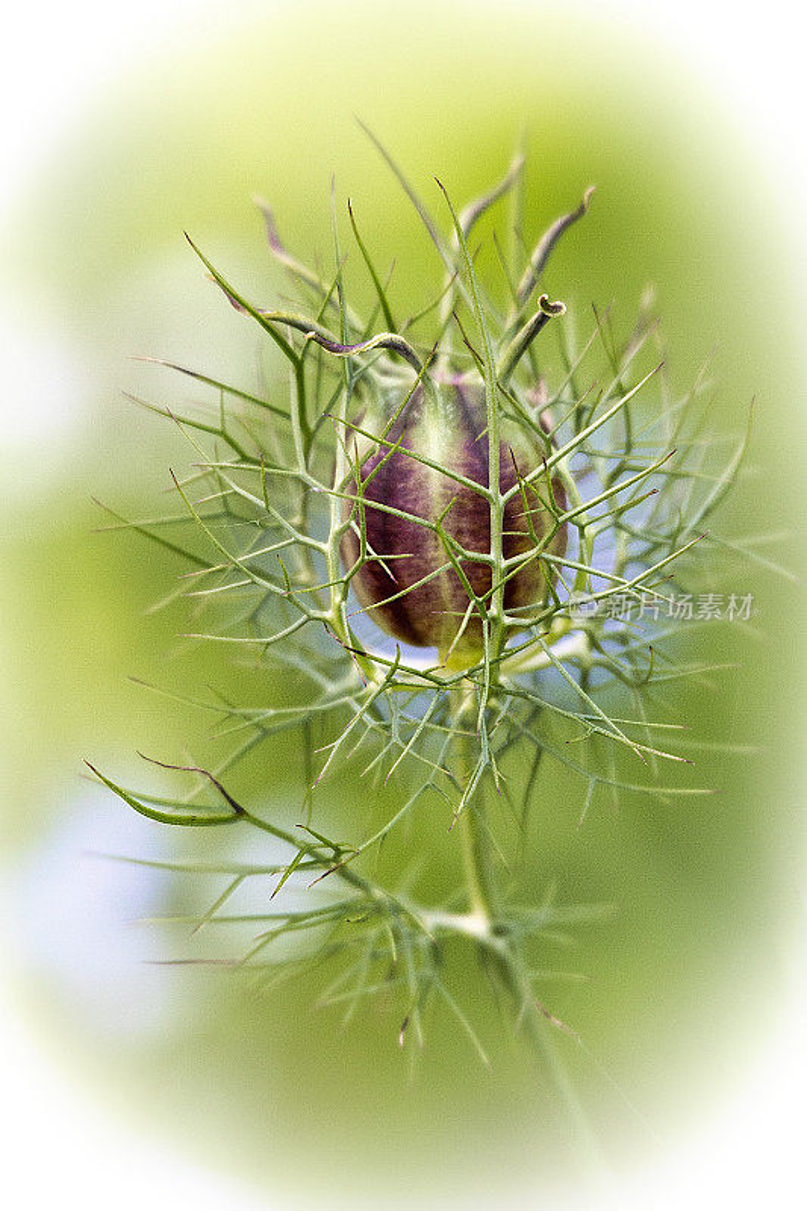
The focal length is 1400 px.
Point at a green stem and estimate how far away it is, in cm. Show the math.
Position in the image: (473, 818)
Opposite edges: (461, 691), (488, 921)
Size in the image = sqrt((488 - 461)^2 + (921 - 691)^2) = 232 px
True size: about 2.2 cm
Distance = focal length * true size / size in the image = 1400 * 2.2 / 232 = 13.3 cm
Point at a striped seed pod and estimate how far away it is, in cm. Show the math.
Position in the image: (451, 507)
Opposite edges: (442, 662), (461, 377)
Size in the image = sqrt((461 - 442)^2 + (662 - 377)^2) = 286 px
True size: about 2.4 cm
Distance = focal length * true size / size in the image = 1400 * 2.4 / 286 = 11.7 cm
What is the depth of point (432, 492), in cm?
11.9
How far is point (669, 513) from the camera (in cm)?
14.2
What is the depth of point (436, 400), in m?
0.119
